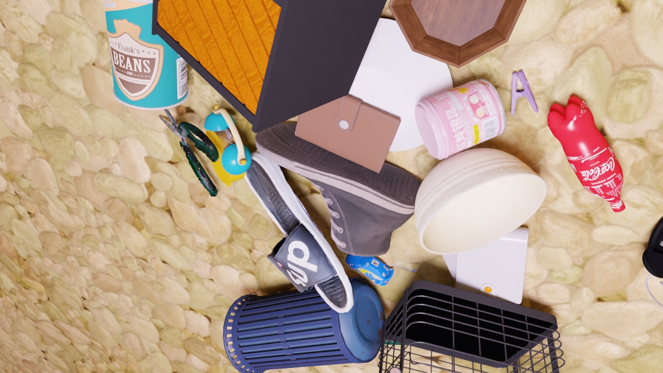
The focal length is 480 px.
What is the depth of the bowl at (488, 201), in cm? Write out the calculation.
Edge pixels: (415, 200), (544, 200)
True size across the view ≈ 15.0 cm
Apparent size = 544 − 415 = 129 px
Depth = focal length × true size ÷ apparent size = 480 × 15.0 ÷ 129 = 55.8 cm
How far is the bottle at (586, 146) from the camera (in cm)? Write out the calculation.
Edge pixels: (558, 103), (618, 212)
True size across the view ≈ 13.3 cm
Apparent size = √((618 − 558)² + (212 − 103)²) = 124 px
Depth = focal length × true size ÷ apparent size = 480 × 13.3 ÷ 124 = 51.5 cm
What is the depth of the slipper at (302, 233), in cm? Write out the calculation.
Edge pixels: (252, 156), (350, 309)
True size across the view ≈ 25.8 cm
Apparent size = √((350 − 252)² + (309 − 156)²) = 182 px
Depth = focal length × true size ÷ apparent size = 480 × 25.8 ÷ 182 = 68.0 cm
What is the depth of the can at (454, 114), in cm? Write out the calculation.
Edge pixels: (419, 134), (501, 102)
True size across the view ≈ 9.5 cm
Apparent size = √((501 − 419)² + (134 − 102)²) = 88 px
Depth = focal length × true size ÷ apparent size = 480 × 9.5 ÷ 88 = 51.8 cm
